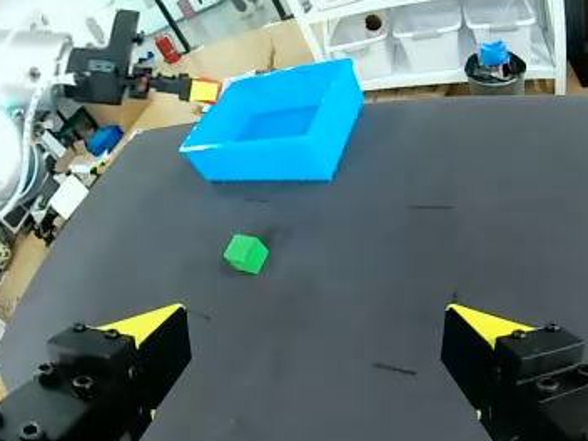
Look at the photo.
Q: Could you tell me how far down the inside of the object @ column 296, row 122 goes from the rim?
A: 7.0 cm
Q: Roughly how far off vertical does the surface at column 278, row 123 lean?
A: 87 degrees
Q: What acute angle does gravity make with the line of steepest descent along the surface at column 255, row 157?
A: 1 degree
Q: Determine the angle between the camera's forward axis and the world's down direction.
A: 46 degrees
